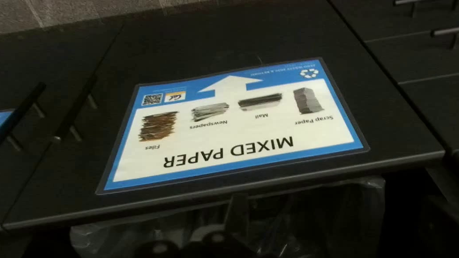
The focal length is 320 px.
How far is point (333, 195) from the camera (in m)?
0.43
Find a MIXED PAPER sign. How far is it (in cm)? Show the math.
Position in the image: (237, 128)
Endpoints: (119, 140), (341, 104)
Apparent span = sqrt((341 - 119)^2 + (140 - 104)^2) = 225 px
Real span ≈ 28.1 cm
Depth = focal length * real span / apparent span = 320 * 28.1 / 225 = 40.0 cm
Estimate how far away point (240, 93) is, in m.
0.45
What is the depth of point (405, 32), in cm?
54.2
